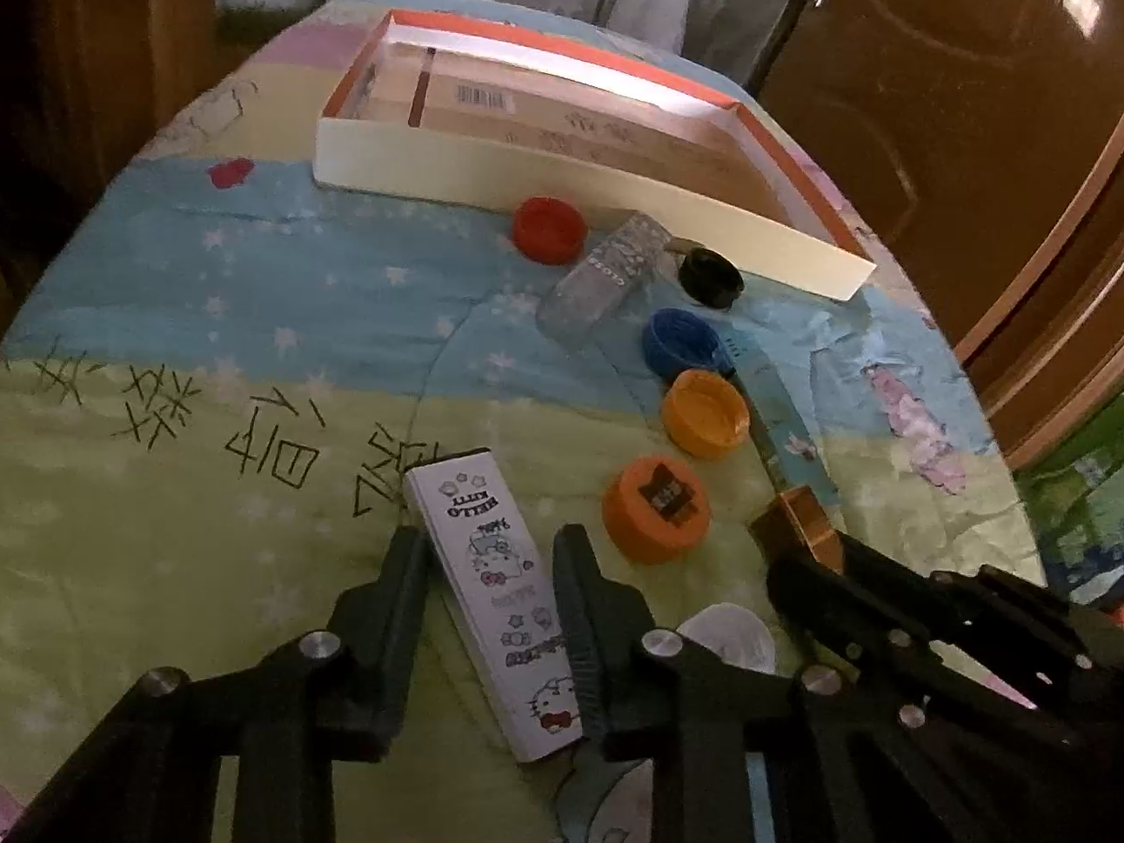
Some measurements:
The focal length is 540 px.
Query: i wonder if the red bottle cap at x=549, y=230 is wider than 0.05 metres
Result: No
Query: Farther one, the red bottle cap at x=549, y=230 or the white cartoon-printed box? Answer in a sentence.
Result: Measured from the camera, the farther of the red bottle cap at x=549, y=230 and the white cartoon-printed box is the red bottle cap.
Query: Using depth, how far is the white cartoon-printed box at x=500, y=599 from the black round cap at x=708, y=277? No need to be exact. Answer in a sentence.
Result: Measured in 3D, the distance from the white cartoon-printed box at x=500, y=599 to the black round cap at x=708, y=277 is 0.17 metres.
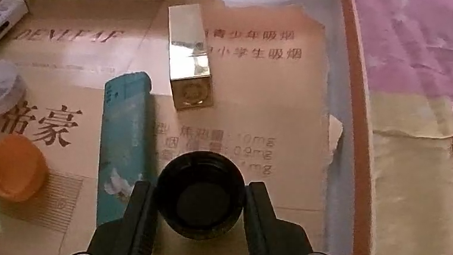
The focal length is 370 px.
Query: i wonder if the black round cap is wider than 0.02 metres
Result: Yes
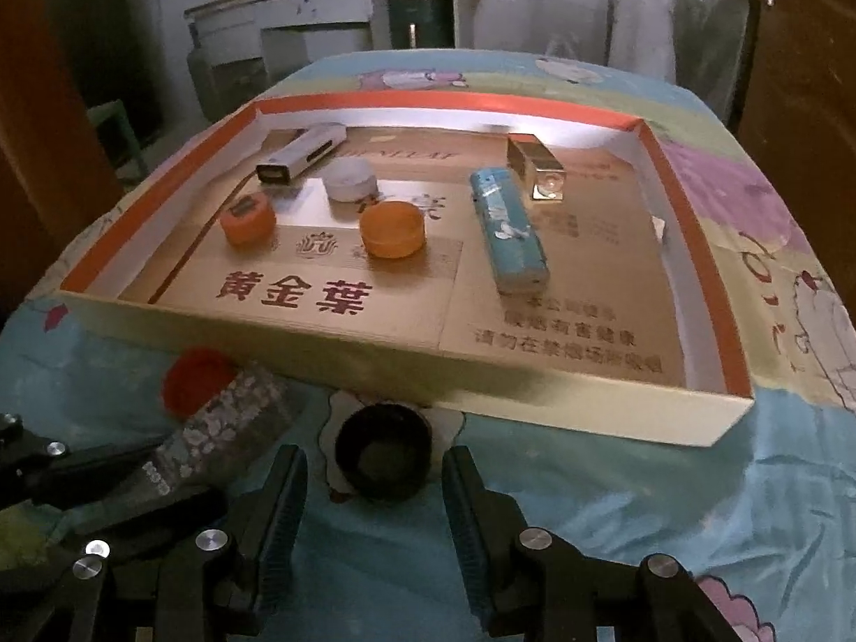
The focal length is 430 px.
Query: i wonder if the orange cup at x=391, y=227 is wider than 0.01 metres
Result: Yes
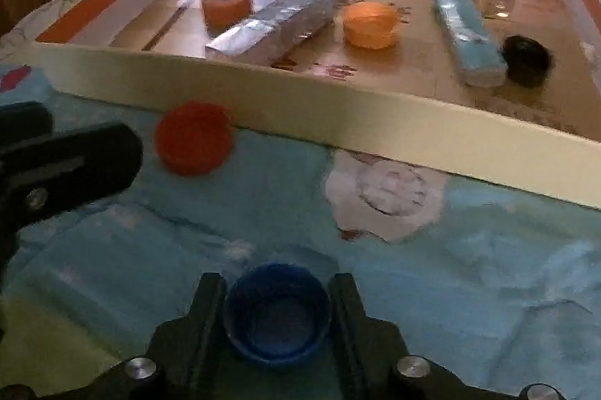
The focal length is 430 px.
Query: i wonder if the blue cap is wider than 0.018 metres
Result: Yes
